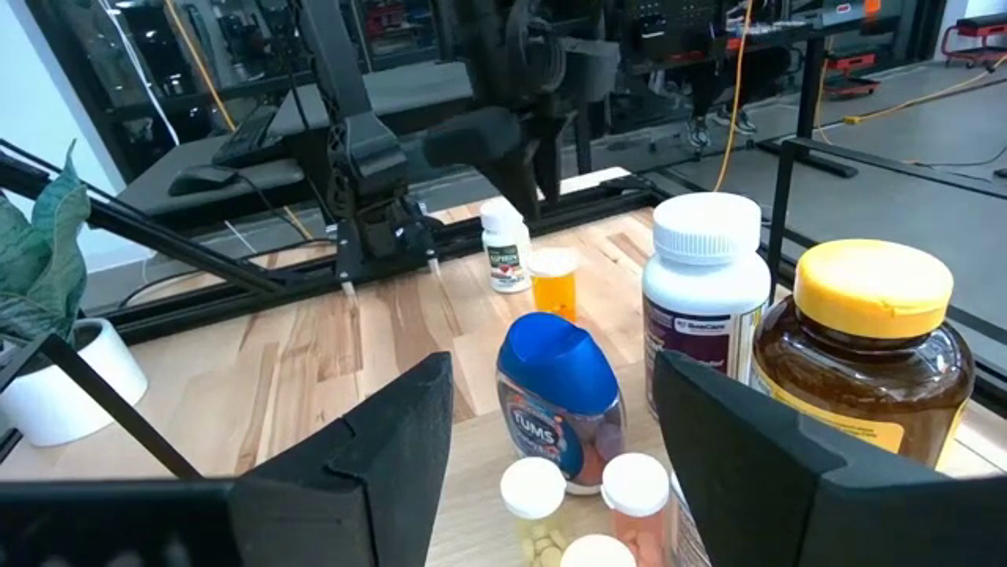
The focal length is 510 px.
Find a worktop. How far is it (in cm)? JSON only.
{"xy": [315, 355], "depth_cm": 50.1}
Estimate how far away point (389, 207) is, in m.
0.607
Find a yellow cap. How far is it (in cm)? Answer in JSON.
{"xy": [870, 290], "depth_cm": 16.6}
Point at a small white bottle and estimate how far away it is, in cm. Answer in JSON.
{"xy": [504, 249], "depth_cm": 52.0}
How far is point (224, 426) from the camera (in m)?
0.426
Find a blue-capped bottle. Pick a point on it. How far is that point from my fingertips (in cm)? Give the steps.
Where the fingertips would meet: at (562, 372), depth: about 10.9 cm
Blue-capped bottle: at (554, 391), depth: about 23.2 cm
Forward = object depth - fingertip depth = 23.2 - 10.9 = 12.3 cm
Right of the fingertips: about 0.8 cm
Down from the fingertips: about 3.0 cm
Distance = sqrt(forward^2 + right^2 + down^2) = sqrt(12.3^2 + 0.8^2 + 3.0^2) = 12.7 cm
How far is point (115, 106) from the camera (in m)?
2.961
